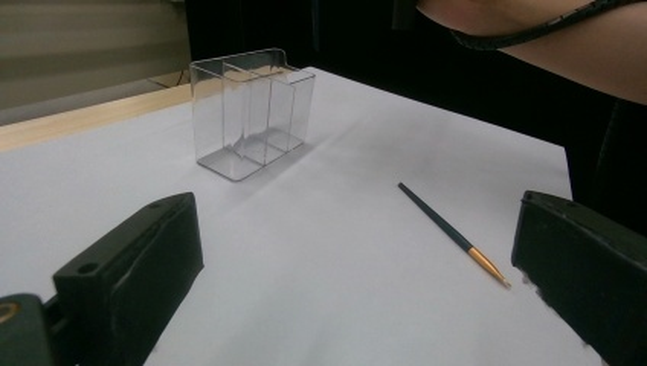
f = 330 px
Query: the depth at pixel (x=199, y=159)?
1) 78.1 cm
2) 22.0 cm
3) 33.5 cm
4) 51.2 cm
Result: 3)
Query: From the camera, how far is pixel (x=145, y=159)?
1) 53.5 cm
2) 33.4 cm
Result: 2)
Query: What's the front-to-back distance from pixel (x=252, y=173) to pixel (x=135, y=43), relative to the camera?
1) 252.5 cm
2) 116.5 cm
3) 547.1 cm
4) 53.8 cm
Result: 2)
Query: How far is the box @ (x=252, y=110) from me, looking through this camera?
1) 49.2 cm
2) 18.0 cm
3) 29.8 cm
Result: 3)
